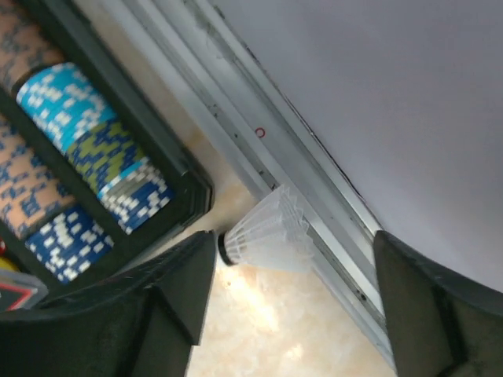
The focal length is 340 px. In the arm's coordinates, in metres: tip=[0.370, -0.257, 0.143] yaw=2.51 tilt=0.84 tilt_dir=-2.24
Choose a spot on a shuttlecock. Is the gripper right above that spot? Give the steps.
Shuttlecock: at (269, 243)
Where the gripper would land: (288, 218)
Offset right in the image ≈ -0.013 m
Offset up in the image ≈ -0.017 m
Image right, in the arm's axes = (cos(yaw), sin(yaw)) = (cos(2.51), sin(2.51)) = (-0.807, 0.590)
Image up, in the arm's axes = (-sin(yaw), cos(yaw)) = (-0.590, -0.807)
Move = offset right × image right + offset up × image up = -0.013 × (-0.807, 0.590) + (-0.017) × (-0.590, -0.807) = (0.021, 0.006) m
Goal = tip + move = (0.370, -0.257) + (0.021, 0.006) = (0.391, -0.251) m
Length of the move = √(0.021² + 0.006²) = 0.022 m
Lined up (within 0.02 m)? 0.022 ≥ 0.02, so no
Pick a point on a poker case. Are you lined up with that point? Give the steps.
Poker case: at (71, 35)
Where the gripper would land: (288, 218)
Offset right in the image ≈ -0.130 m
Offset up in the image ≈ 0.110 m
Image right, in the arm's axes = (cos(yaw), sin(yaw)) = (cos(2.51), sin(2.51)) = (-0.807, 0.590)
Image up, in the arm's axes = (-sin(yaw), cos(yaw)) = (-0.590, -0.807)
Move = offset right × image right + offset up × image up = -0.130 × (-0.807, 0.590) + 0.110 × (-0.590, -0.807) = (0.040, -0.165) m
Goal = tip + move = (0.370, -0.257) + (0.040, -0.165) = (0.410, -0.422) m
Length of the move = √(0.040² + (-0.165)²) = 0.170 m
Lined up (within 0.02 m)? 0.170 ≥ 0.02, so no
